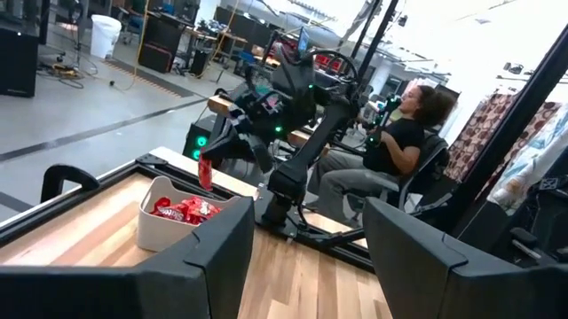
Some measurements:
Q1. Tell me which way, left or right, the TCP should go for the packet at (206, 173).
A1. Pretty sure it's left.

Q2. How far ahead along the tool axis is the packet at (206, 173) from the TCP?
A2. 371 mm.

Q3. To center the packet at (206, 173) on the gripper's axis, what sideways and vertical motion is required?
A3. Move 151 mm left and 136 mm down.

